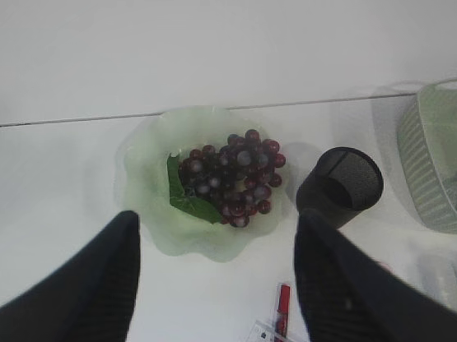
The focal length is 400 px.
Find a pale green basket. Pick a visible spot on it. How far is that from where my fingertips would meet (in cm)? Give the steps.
Where the fingertips would meet: pixel (218, 237), depth ≈ 12.0 cm
Pale green basket: pixel (436, 128), depth ≈ 65.2 cm
Ahead = object depth - fingertip depth = 65.2 - 12.0 = 53.2 cm
Right of the fingertips ≈ 35.7 cm
Down from the fingertips ≈ -3.5 cm
Straight-line distance = sqrt(ahead^2 + right^2 + down^2) = sqrt(53.2^2 + 35.7^2 + (-3.5)^2) = 64.2 cm
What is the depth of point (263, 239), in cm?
55.4
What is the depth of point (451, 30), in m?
0.756
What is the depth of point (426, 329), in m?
0.064
